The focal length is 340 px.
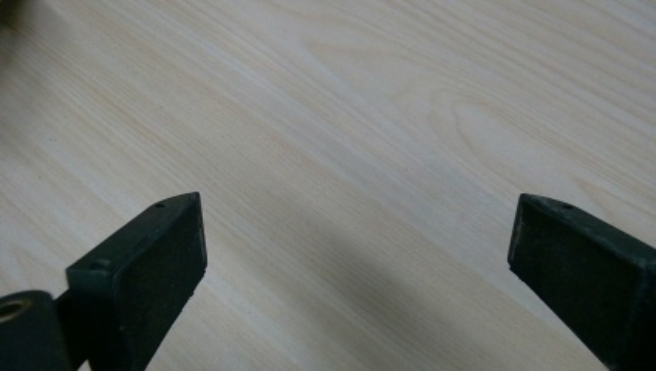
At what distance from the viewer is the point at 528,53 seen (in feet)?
0.607

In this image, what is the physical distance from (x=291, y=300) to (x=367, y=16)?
0.528ft

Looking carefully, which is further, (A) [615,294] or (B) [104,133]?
(B) [104,133]

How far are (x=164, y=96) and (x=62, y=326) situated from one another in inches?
5.84

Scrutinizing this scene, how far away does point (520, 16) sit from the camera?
0.192m

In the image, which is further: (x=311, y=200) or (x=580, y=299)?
(x=311, y=200)

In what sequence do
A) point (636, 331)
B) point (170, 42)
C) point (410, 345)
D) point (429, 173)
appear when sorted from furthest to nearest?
point (170, 42)
point (429, 173)
point (410, 345)
point (636, 331)

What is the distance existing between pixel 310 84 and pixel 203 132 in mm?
62

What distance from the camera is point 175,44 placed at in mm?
191

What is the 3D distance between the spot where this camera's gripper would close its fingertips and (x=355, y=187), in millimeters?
55

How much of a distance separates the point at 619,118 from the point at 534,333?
12.0cm

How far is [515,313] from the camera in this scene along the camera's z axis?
149 millimetres

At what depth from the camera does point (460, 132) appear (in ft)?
0.568

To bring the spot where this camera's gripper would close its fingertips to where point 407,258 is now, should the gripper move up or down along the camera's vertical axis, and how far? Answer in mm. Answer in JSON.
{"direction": "down", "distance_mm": 26}

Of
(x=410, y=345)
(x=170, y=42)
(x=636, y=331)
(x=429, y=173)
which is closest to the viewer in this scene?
(x=636, y=331)

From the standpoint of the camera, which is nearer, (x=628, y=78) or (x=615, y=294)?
(x=615, y=294)

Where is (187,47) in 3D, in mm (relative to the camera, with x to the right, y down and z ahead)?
(-79, -79, 190)

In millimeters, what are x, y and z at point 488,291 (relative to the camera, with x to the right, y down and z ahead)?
(73, 48, 152)

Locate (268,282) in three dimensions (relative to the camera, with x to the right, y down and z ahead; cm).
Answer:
(-2.7, 4.4, 15.5)

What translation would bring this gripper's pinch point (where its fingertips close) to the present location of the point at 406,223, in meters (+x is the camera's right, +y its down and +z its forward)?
(0.029, 0.010, 0.049)

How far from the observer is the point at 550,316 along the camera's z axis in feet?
0.487

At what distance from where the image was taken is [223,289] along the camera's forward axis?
0.154 m

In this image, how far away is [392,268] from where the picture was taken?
0.155 meters

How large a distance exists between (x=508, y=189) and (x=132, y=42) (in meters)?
0.220

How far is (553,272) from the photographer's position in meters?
0.081

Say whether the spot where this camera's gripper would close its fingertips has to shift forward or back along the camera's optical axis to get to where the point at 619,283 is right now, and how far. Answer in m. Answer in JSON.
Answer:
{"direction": "back", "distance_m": 0.049}

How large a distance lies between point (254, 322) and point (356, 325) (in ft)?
0.150
